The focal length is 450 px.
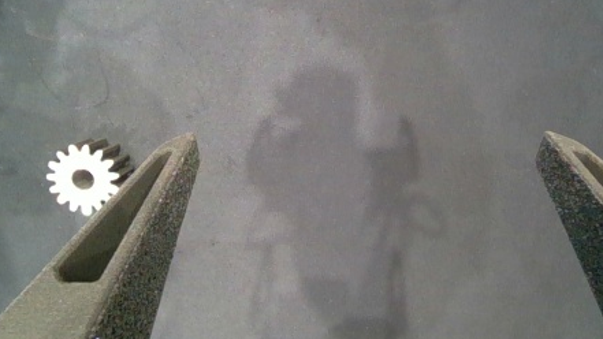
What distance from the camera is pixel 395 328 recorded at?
0.378 metres

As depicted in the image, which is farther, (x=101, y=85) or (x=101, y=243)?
(x=101, y=85)

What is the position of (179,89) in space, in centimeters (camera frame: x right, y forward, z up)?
(-9.0, 33.4, 5.9)

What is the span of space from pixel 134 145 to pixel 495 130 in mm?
278

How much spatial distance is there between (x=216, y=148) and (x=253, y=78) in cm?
6.0

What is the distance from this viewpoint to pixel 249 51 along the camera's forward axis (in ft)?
1.075

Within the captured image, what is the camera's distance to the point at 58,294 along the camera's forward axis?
0.075 metres

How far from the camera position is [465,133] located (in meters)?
0.340

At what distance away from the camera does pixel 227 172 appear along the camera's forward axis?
348mm

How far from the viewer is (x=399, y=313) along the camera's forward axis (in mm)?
375

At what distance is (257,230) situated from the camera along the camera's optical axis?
1.178 ft

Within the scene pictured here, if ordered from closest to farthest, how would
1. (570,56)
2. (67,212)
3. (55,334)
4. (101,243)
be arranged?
(55,334), (101,243), (570,56), (67,212)

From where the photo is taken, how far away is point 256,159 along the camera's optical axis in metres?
0.346

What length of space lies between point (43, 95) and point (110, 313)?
0.315 metres

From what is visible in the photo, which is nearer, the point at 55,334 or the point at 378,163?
the point at 55,334

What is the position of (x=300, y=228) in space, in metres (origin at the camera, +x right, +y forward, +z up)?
(-0.001, 0.359, -0.048)

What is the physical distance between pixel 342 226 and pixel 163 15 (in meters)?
0.207

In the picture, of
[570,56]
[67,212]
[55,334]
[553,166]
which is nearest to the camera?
[55,334]

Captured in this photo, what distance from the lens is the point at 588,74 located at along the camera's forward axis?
0.329m

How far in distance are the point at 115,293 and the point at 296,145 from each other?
0.271 metres

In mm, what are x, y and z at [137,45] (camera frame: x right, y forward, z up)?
(-118, 328, 90)

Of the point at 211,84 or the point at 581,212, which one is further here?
the point at 211,84

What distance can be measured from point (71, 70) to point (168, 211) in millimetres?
274
